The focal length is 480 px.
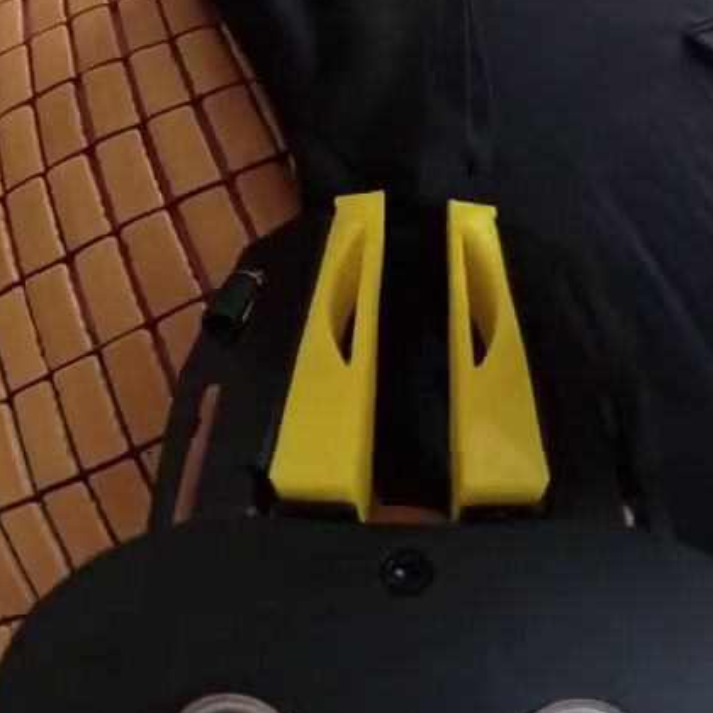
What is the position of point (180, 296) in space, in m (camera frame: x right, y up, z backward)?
(-0.072, 0.021, -0.189)

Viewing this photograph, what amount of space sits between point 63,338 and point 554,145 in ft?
0.78

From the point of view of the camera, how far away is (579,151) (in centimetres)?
19.7

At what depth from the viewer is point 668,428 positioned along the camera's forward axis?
19.1 centimetres

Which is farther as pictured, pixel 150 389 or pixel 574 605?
pixel 150 389

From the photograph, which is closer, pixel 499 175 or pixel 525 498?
pixel 525 498

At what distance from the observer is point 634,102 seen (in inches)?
7.93

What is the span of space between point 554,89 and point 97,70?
238 millimetres

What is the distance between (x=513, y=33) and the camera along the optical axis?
0.655 ft

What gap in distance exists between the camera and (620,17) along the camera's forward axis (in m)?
0.20

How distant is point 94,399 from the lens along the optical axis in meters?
0.18

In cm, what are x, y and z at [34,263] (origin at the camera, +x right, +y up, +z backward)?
(-14.5, 3.0, -18.8)

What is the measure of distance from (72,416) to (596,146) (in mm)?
269

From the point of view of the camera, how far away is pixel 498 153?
0.639ft

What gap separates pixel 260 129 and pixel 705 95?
0.853 feet

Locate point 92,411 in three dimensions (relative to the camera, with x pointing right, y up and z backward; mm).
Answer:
(-106, -28, -185)

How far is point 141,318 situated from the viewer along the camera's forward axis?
18.8cm

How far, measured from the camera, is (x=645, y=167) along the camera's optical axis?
199 millimetres

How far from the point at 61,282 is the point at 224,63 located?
12.7 cm

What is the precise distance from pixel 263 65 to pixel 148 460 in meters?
0.18

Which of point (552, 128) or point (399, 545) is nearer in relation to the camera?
point (399, 545)
